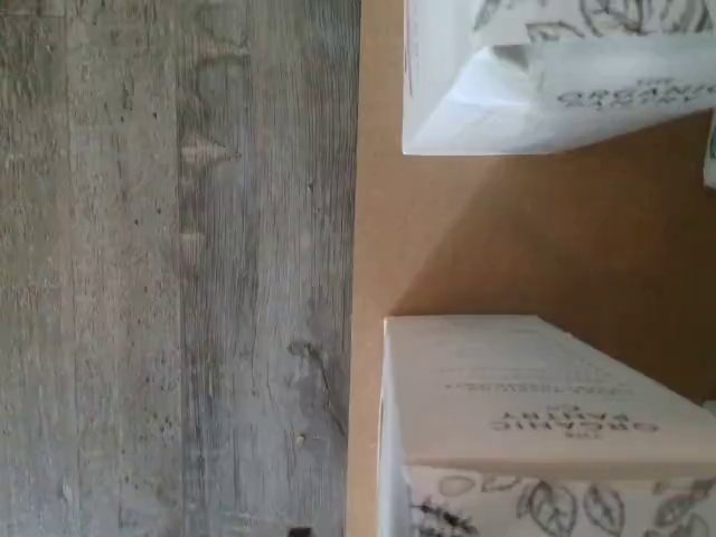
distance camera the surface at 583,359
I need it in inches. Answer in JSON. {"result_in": 7.4}
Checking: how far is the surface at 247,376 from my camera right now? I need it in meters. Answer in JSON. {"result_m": 0.364}
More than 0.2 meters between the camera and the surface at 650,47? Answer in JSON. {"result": false}
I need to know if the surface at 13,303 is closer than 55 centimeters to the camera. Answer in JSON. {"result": true}
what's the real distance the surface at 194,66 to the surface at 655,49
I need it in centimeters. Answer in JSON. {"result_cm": 28.8}
